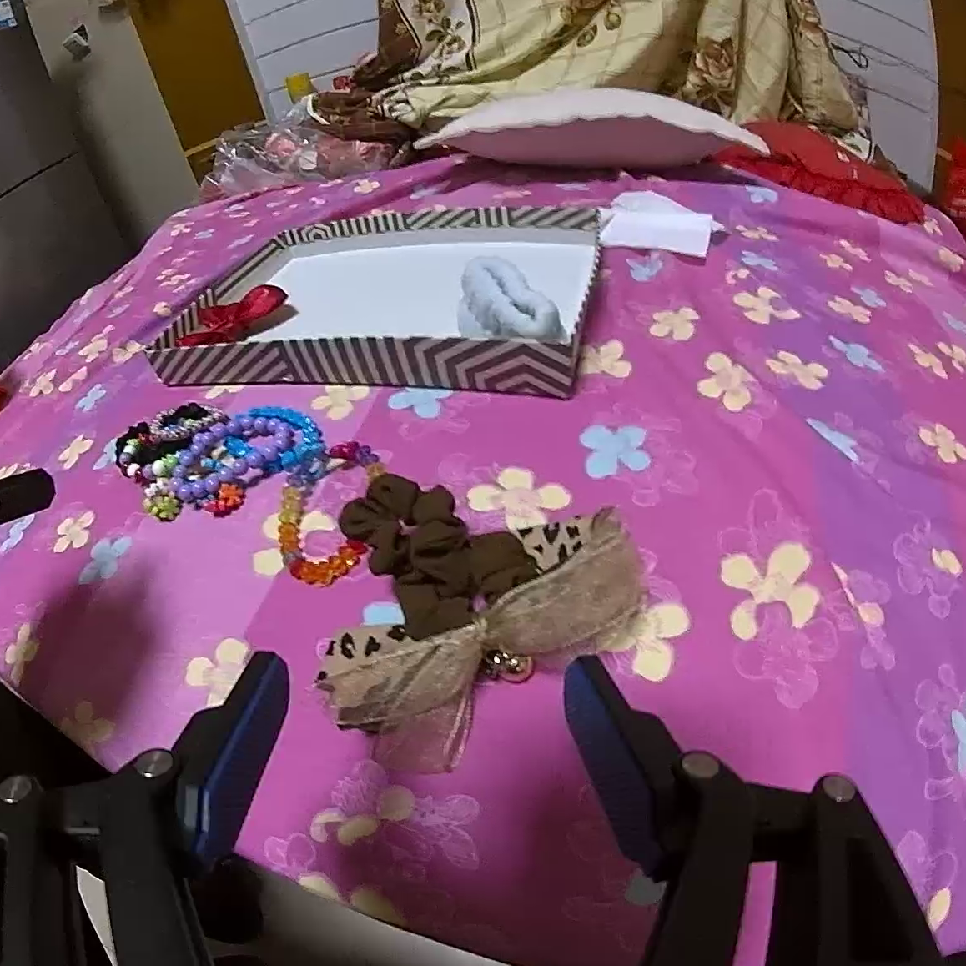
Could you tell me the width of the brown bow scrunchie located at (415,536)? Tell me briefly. Approximately 1.4 inches.
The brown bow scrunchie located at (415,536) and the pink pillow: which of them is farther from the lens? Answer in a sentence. The pink pillow is farther.
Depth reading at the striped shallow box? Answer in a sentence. I'd say 10.3 inches.
